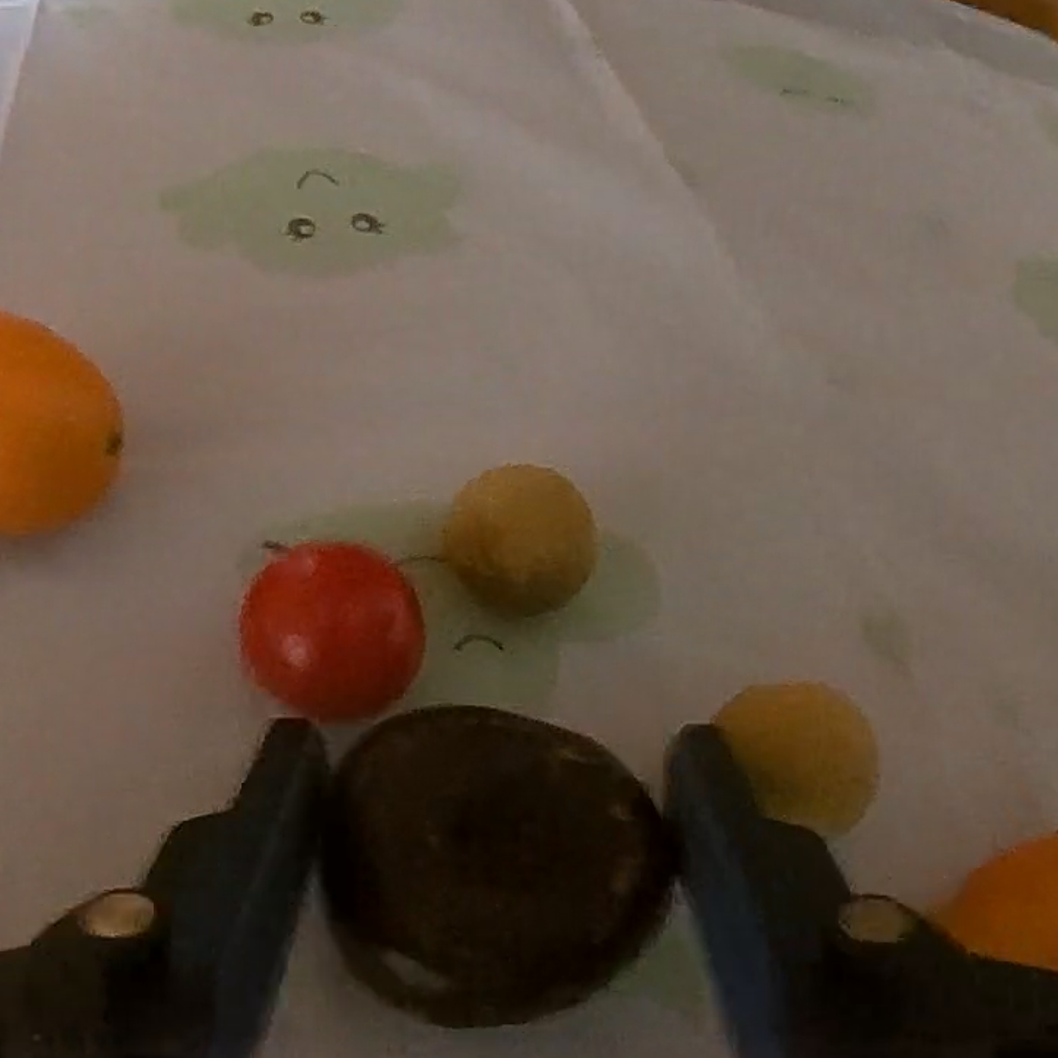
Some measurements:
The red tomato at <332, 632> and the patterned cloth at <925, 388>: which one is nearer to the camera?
the red tomato
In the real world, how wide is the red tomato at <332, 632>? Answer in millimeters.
roughly 25 millimeters
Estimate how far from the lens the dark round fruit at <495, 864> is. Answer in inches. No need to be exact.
roughly 4 inches
